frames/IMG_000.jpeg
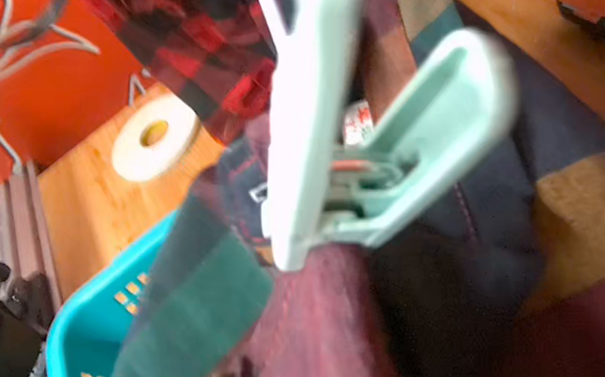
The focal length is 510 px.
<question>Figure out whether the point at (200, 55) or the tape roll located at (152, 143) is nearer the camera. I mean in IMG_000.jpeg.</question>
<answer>the point at (200, 55)</answer>
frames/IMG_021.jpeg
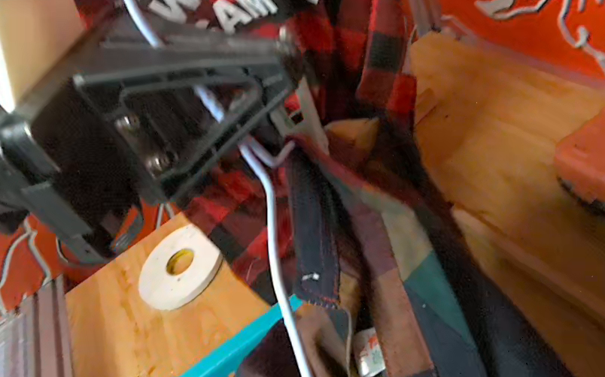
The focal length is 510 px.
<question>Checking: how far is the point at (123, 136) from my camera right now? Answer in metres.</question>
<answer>0.202 meters</answer>
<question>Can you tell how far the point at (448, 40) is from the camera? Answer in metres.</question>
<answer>0.830 meters</answer>
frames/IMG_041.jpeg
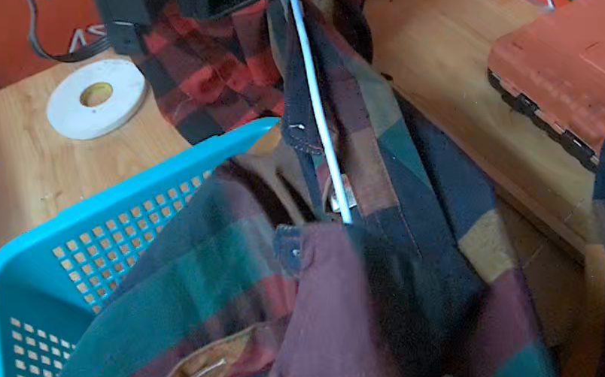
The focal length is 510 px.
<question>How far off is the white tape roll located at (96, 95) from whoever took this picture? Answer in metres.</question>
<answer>0.637 meters</answer>
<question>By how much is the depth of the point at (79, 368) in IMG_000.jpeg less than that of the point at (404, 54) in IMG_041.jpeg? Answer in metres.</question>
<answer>0.249 meters</answer>
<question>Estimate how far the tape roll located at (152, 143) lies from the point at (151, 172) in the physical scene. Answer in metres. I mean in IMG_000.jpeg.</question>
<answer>0.048 meters</answer>
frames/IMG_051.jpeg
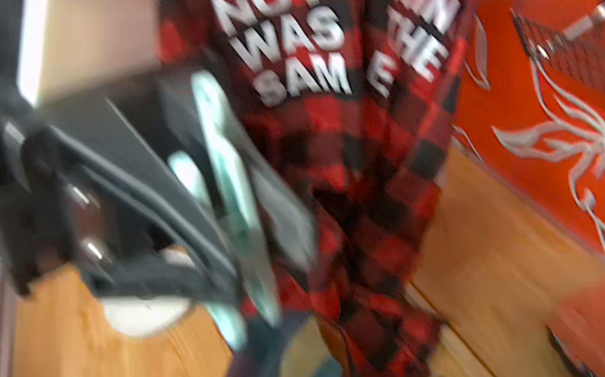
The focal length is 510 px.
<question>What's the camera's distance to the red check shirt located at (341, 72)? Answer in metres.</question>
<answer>0.487 meters</answer>
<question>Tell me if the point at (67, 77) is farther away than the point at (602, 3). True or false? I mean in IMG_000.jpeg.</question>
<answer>true</answer>
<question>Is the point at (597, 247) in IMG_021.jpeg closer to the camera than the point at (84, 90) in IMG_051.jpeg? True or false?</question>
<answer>false</answer>
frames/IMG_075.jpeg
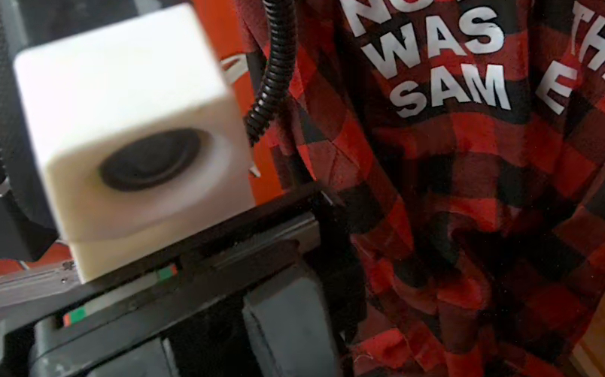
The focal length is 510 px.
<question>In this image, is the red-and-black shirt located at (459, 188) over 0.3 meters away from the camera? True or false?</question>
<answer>true</answer>
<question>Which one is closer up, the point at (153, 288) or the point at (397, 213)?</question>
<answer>the point at (153, 288)</answer>
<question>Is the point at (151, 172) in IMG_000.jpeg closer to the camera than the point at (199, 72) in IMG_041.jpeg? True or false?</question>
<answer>false</answer>
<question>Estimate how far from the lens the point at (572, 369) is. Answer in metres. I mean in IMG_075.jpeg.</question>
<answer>0.507 meters</answer>
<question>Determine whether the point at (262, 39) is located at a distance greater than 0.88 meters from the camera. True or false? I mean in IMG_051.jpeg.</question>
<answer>false</answer>
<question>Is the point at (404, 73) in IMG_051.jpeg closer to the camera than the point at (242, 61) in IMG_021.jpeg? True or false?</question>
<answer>false</answer>
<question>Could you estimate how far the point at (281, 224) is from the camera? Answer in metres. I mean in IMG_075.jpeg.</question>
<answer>0.162 meters</answer>
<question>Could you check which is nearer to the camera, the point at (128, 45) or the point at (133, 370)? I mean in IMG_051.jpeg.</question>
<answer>the point at (128, 45)</answer>
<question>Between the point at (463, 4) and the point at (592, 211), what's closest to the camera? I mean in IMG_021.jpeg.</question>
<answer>the point at (592, 211)</answer>
